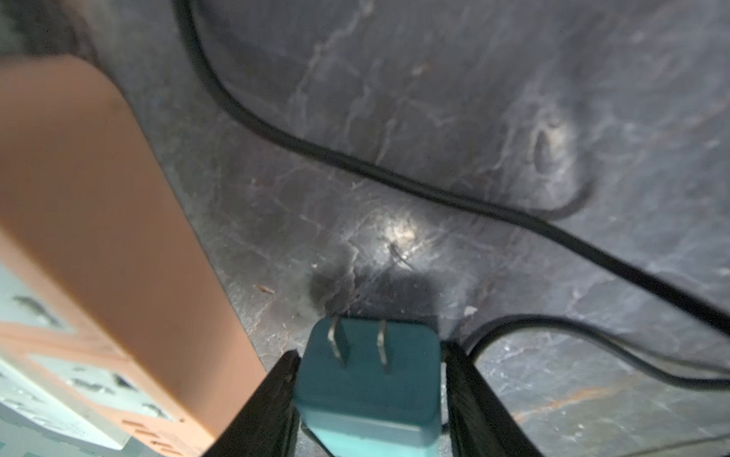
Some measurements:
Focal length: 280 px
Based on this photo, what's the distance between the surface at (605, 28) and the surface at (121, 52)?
8.6 cm
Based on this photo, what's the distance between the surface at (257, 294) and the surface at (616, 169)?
10.2 cm
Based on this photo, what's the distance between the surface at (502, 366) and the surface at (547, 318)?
2.7 cm
